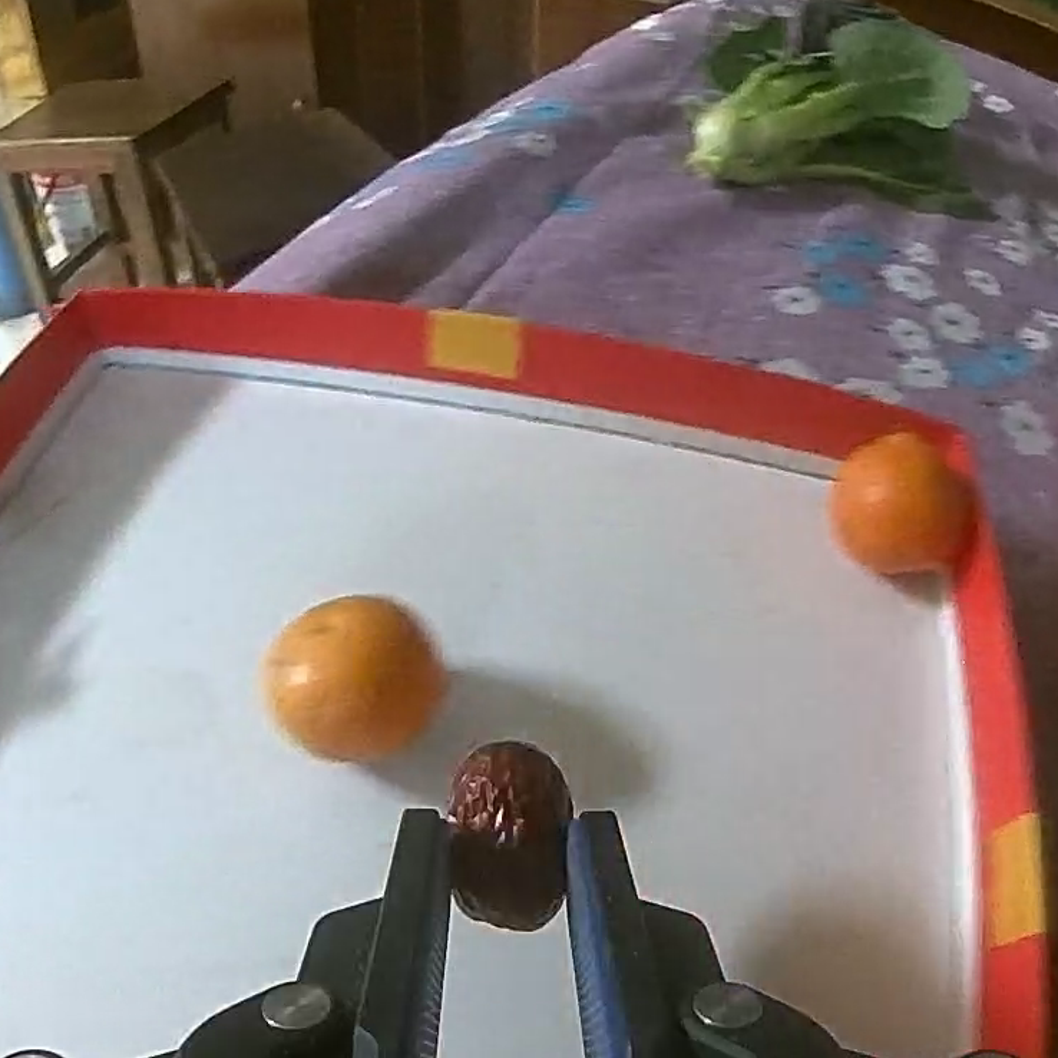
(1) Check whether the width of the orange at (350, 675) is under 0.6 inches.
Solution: No.
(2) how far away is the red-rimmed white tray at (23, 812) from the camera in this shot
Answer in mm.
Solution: I'd say 164 millimetres.
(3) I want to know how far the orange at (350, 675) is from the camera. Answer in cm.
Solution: Somewhere near 16 centimetres.
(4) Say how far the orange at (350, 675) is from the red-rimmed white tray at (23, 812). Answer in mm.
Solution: Roughly 81 millimetres.
